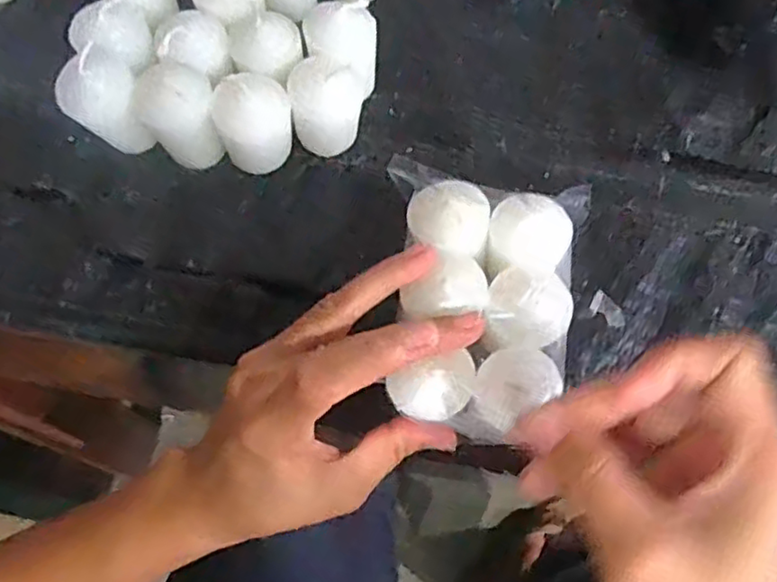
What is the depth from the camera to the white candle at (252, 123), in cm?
33.9
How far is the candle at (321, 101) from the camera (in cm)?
34.2
